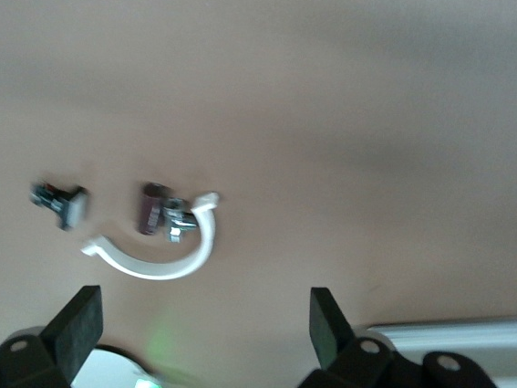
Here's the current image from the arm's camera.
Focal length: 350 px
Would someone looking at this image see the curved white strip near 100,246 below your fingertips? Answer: no
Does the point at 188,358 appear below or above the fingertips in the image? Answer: below
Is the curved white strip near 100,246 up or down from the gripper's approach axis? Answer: down
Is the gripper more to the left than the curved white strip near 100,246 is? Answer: no
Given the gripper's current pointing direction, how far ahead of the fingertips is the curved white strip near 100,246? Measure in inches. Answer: around 12.0 inches
